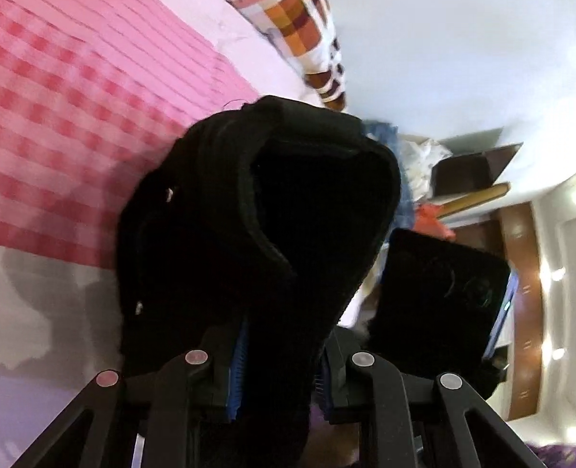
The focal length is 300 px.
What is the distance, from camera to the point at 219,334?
0.091 meters

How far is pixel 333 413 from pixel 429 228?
141.8cm

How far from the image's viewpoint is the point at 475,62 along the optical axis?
28.39 inches

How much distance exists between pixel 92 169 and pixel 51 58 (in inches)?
3.56

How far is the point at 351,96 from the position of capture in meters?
0.962

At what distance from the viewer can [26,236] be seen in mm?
114

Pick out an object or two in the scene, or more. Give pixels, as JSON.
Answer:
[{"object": "black pants", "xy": [257, 230]}, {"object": "pink checked bed cover", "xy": [13, 91]}, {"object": "dark shelf", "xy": [517, 284]}]

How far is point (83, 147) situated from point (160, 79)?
0.380 feet

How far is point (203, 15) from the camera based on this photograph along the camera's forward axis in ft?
0.992

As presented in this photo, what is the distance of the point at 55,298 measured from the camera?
0.413 ft

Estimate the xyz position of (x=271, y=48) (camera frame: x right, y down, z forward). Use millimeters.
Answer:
(-31, -371, 506)

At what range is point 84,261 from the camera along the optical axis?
0.489 ft

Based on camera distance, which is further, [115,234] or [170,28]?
[170,28]

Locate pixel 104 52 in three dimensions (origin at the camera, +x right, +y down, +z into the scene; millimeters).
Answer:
(-145, -144, 167)

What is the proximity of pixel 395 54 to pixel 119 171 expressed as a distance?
0.867 metres

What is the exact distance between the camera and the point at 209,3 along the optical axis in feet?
1.042

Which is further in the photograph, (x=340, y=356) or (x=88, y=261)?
(x=88, y=261)

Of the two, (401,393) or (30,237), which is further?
(30,237)
